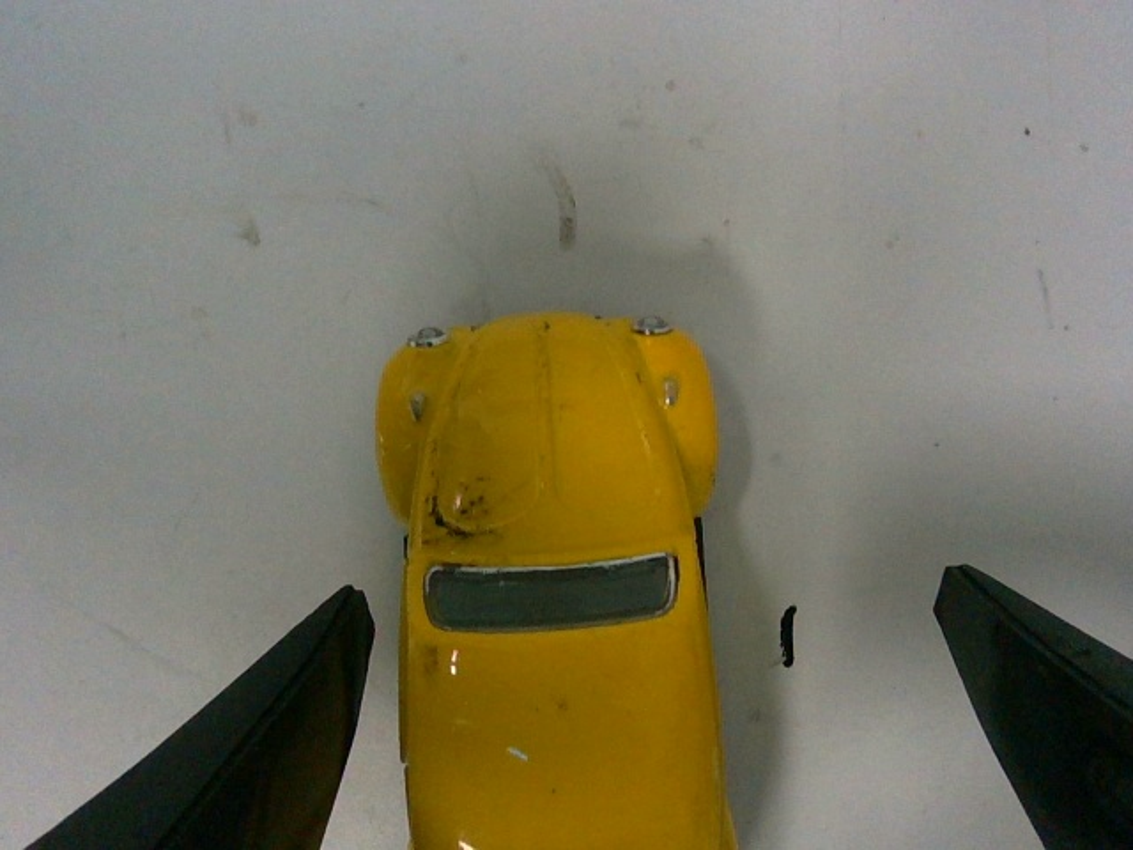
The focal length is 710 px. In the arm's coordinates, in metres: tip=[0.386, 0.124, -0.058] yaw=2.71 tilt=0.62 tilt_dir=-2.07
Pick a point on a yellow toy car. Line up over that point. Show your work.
Yellow toy car: pixel (549, 438)
Where the gripper would land: (622, 591)
Error right in the image ≈ -0.011 m
Error up in the image ≈ 0.020 m
Image right, in the arm's axes = (cos(yaw), sin(yaw)) = (cos(2.71), sin(2.71)) = (-0.908, 0.418)
Image up, in the arm's axes = (-sin(yaw), cos(yaw)) = (-0.418, -0.908)
Move = error right × image right + error up × image up = -0.011 × (-0.908, 0.418) + 0.020 × (-0.418, -0.908) = (0.002, -0.023) m
Target = tip + move = (0.386, 0.124) + (0.002, -0.023) = (0.388, 0.101) m
Distance to move = √(0.002² + (-0.023)²) = 0.023 m
Lined up already (within 0.02 m)? 0.023 ≥ 0.02, so no
